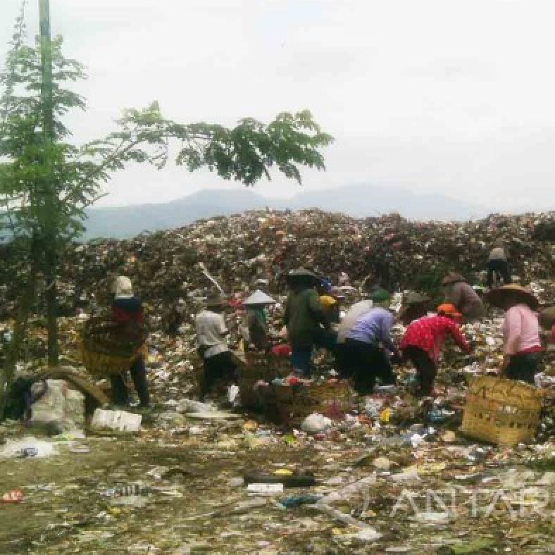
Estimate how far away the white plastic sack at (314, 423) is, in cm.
782.8
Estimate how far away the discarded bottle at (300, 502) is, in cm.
528.9
